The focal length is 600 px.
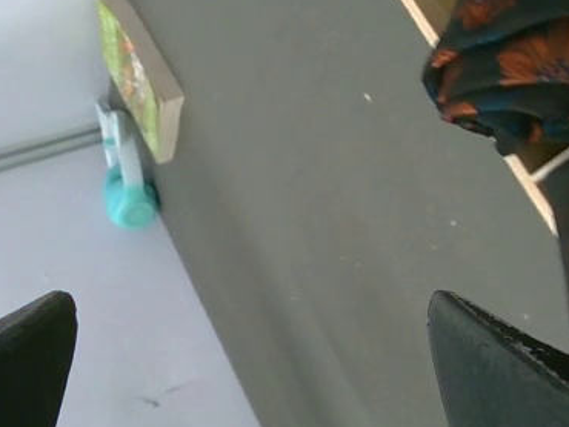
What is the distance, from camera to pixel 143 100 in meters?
0.761

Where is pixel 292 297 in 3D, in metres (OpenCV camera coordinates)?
(0.009, 0.089, 0.640)

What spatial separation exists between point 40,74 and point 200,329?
0.471m

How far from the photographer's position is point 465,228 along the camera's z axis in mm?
386

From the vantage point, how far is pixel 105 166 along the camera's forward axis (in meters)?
1.061

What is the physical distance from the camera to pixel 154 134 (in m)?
0.767

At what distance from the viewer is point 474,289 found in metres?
0.398

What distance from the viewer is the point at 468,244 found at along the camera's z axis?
15.28 inches

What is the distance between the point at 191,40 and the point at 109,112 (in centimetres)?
36.6

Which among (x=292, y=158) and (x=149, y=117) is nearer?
(x=292, y=158)

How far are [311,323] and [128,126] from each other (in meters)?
0.446

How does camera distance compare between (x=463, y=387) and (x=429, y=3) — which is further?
(x=429, y=3)

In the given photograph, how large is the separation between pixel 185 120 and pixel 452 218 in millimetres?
435

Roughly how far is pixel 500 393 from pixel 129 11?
0.756 metres

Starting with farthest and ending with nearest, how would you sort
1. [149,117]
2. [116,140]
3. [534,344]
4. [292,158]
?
[116,140], [149,117], [292,158], [534,344]

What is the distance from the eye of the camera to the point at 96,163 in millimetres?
1057

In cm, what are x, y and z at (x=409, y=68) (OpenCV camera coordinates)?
(7.8, -9.1, 38.2)

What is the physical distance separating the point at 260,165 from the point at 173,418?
518 mm

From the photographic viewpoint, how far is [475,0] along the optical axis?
227 millimetres

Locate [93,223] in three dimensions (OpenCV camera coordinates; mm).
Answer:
(-326, 17, 1014)

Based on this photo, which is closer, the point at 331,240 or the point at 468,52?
the point at 468,52

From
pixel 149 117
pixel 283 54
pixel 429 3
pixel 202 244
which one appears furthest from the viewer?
pixel 202 244

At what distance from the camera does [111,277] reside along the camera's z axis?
0.988 meters
